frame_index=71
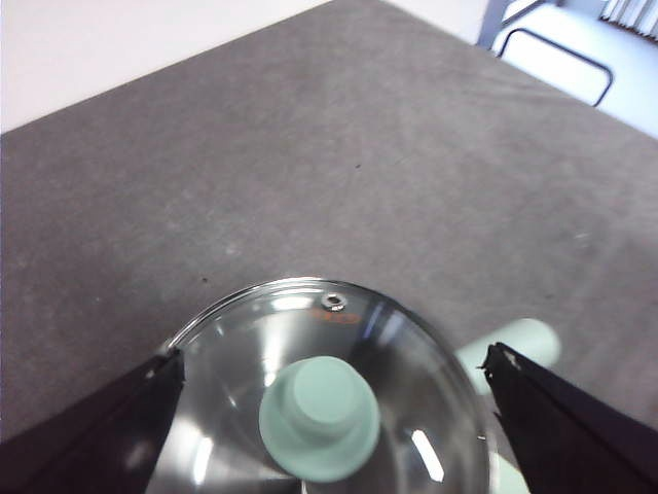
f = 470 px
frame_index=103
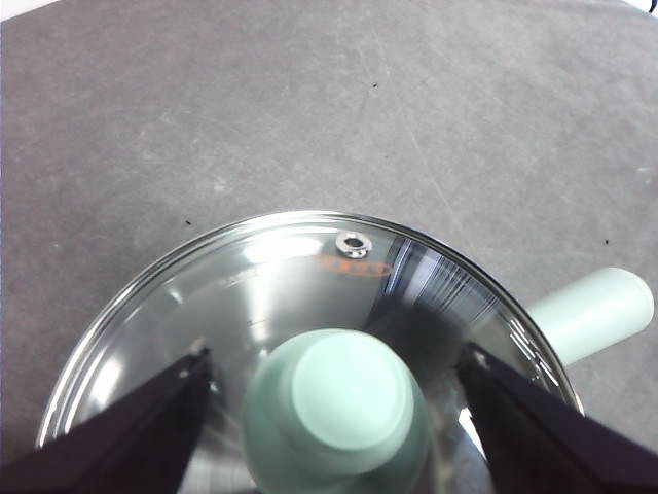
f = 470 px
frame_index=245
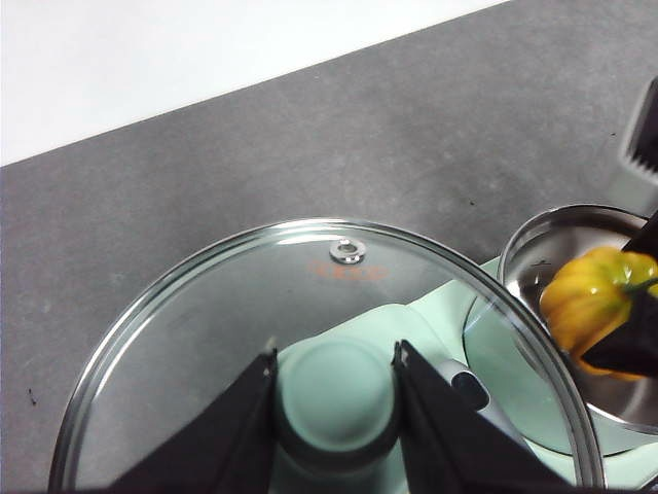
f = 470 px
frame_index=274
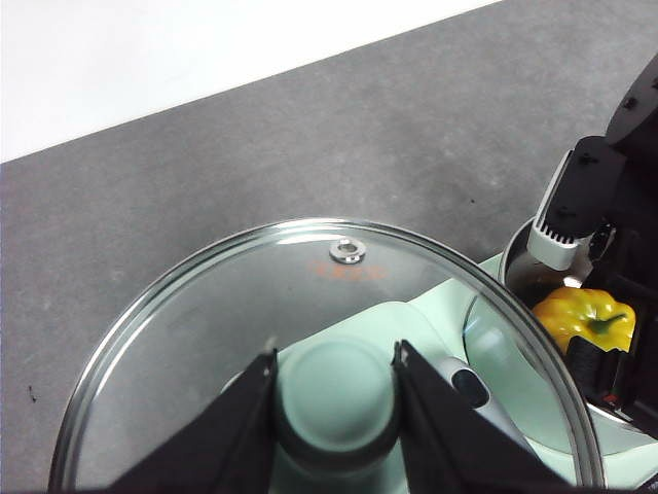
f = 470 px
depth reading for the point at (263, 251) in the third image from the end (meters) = 0.165
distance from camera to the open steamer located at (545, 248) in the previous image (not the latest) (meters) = 0.323
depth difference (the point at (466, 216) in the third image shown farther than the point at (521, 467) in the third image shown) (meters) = 0.437
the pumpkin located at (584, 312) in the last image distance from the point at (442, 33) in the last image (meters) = 0.503
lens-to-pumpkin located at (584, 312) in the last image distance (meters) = 0.315
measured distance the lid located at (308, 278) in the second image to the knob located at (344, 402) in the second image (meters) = 0.068
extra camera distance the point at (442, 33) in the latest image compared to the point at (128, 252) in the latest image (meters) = 0.212
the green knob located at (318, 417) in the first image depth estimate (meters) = 0.172
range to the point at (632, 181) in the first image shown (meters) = 0.587
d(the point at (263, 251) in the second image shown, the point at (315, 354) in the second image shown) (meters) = 0.067
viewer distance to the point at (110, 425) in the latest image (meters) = 0.135
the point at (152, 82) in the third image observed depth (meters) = 0.537
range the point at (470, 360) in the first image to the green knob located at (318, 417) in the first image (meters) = 0.130
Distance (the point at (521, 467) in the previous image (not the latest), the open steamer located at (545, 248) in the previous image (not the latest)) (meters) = 0.281
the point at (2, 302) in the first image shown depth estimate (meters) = 0.381
